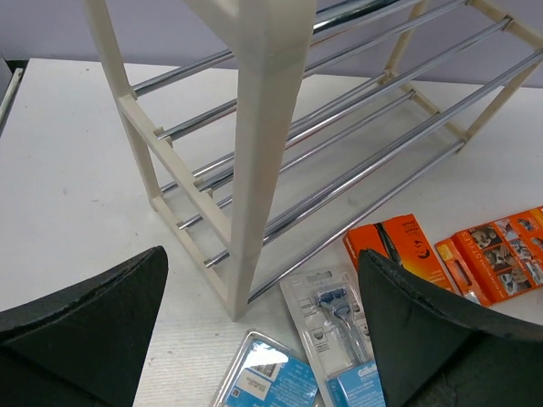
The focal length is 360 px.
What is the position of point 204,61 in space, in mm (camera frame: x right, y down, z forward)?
(-60, -128, 327)

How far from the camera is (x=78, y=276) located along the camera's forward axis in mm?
409

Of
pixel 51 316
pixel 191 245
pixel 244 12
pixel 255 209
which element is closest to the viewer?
pixel 51 316

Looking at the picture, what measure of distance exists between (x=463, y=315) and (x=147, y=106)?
54.9cm

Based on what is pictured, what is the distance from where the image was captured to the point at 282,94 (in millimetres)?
115

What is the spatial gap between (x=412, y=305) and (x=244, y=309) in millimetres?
313

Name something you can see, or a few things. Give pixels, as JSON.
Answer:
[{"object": "thin rods", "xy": [368, 163]}]

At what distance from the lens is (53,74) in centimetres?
55.7

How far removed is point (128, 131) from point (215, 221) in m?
0.146

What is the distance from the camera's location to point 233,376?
1.201ft

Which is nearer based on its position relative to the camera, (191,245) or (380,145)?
(191,245)

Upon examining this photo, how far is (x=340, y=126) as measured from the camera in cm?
57.0

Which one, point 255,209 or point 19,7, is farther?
point 19,7

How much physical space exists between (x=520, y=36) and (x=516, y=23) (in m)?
0.017

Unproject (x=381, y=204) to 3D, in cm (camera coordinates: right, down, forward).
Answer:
(15.3, 0.2, 49.8)

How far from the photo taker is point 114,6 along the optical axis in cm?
51.0

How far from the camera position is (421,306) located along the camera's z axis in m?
0.086

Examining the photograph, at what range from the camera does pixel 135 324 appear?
0.375 ft
